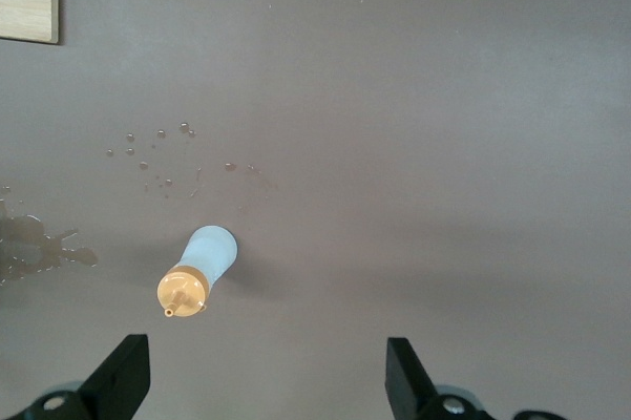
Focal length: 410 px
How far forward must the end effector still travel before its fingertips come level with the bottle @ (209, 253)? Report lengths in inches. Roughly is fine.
Around 13 in to go.
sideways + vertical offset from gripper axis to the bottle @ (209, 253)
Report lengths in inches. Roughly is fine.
Move the gripper 4 in left and 2 in down.
